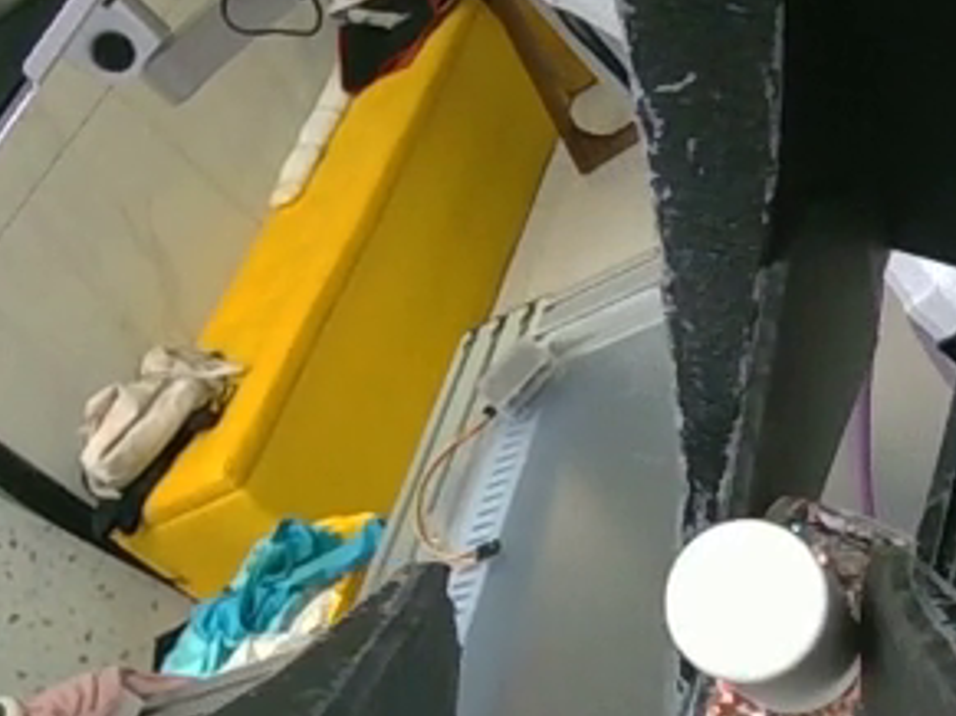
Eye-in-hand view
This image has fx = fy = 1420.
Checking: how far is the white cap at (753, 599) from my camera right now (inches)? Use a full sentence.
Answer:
The camera is separated from the white cap at (753, 599) by 5.3 in.
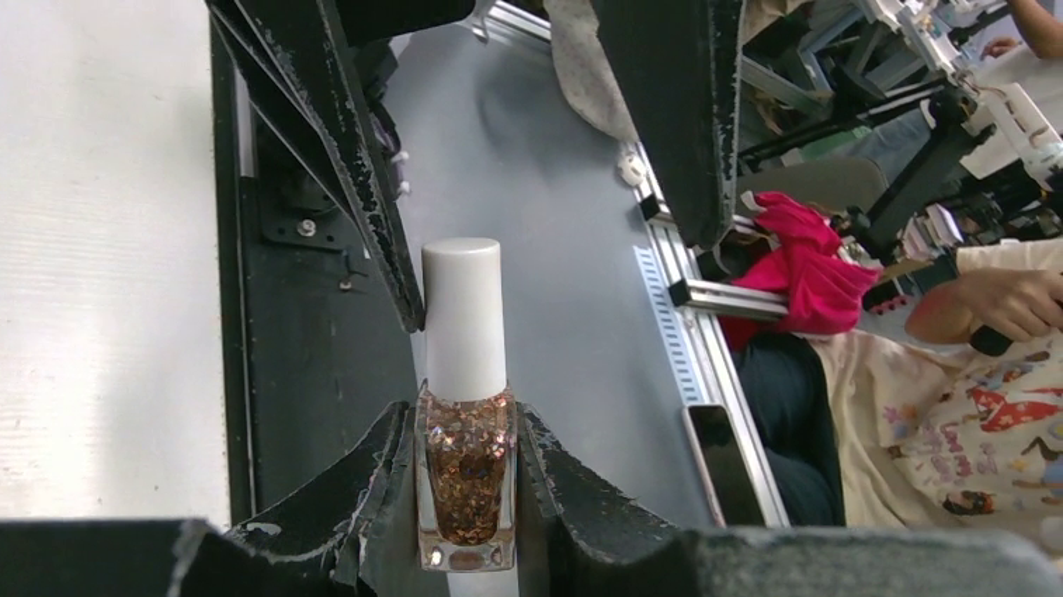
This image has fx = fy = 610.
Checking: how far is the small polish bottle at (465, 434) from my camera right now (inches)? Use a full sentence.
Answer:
The camera is separated from the small polish bottle at (465, 434) by 4.8 in.
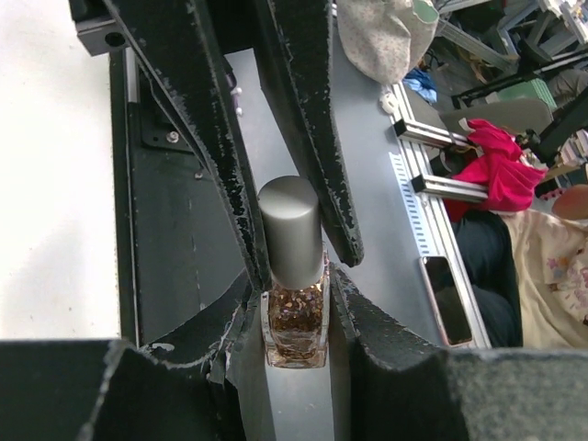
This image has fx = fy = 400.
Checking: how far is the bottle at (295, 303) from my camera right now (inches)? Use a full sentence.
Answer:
The camera is separated from the bottle at (295, 303) by 4.7 in.
